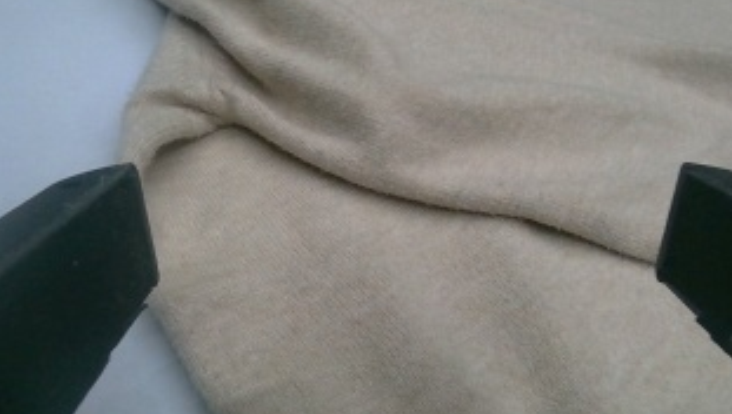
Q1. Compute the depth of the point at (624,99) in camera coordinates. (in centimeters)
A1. About 22.9 centimeters.

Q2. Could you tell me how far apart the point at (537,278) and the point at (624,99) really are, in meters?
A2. About 0.125 meters.

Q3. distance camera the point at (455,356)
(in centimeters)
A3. About 12.9 centimeters.

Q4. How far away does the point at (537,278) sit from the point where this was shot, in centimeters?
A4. About 15.0 centimeters.

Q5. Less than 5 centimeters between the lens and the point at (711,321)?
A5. No.

